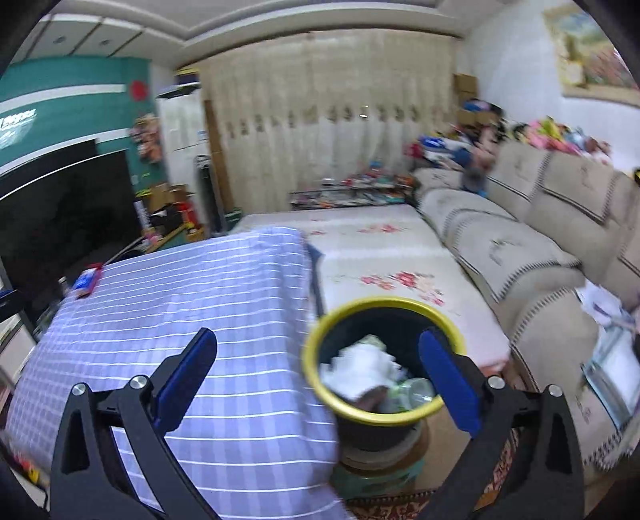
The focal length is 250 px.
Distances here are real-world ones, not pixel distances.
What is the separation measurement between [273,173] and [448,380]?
3.031 meters

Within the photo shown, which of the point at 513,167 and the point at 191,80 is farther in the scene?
the point at 191,80

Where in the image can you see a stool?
(380,476)

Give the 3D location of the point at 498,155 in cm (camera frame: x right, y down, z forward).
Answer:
(155.7, -91.9, 154.4)

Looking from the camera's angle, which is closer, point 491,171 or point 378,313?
point 378,313

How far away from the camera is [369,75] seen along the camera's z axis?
2.146 m

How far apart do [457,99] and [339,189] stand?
1894 mm

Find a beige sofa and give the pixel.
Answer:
[540, 256]

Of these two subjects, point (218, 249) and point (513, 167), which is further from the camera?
point (513, 167)

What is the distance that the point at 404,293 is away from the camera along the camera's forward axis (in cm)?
120.6

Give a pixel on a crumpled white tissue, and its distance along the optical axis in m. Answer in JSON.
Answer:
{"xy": [362, 370], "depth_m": 0.320}

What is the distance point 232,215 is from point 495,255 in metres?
2.642

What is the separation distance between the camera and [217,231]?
257.6 cm

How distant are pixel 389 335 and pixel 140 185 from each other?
267.0cm

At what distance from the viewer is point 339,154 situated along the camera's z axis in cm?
271.2

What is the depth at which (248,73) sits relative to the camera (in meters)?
2.203

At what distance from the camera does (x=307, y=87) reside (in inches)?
90.69

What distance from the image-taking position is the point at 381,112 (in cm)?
237.3

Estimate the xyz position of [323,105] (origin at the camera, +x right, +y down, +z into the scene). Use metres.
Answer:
(0.071, -1.797, 2.413)

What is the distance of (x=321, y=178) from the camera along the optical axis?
2.862 metres
